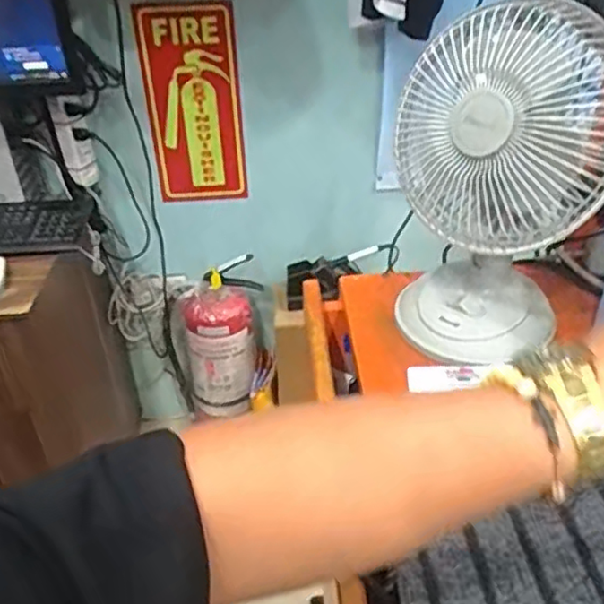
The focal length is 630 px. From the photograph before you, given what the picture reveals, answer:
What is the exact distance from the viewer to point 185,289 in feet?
4.322

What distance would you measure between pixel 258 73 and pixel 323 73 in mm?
121

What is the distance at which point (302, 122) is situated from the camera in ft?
4.052

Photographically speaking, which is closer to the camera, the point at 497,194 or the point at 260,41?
the point at 497,194

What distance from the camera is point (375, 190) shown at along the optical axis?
132.5cm

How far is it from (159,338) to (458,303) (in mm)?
972

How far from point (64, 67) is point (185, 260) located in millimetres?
468

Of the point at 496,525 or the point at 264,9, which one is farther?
the point at 264,9

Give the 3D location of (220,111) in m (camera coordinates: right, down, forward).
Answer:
(-0.156, -0.363, 1.204)

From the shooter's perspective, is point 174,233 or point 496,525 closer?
point 496,525

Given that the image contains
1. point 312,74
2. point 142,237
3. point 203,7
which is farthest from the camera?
point 142,237

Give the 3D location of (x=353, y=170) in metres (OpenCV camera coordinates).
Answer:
(0.106, -0.271, 1.299)

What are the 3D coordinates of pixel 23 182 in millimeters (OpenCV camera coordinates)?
(-514, -221, 1170)

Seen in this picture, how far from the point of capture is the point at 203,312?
4.353 feet

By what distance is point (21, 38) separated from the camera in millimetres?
918

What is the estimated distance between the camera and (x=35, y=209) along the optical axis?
3.816 ft

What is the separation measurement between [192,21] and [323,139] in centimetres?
32.7

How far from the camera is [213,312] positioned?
52.23 inches

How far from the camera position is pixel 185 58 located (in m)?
1.140

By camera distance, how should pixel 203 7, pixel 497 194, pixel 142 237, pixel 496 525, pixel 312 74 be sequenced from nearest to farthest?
pixel 496 525, pixel 497 194, pixel 203 7, pixel 312 74, pixel 142 237

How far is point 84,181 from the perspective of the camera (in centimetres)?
119.8

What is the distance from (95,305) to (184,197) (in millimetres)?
295

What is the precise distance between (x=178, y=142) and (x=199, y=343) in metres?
0.415
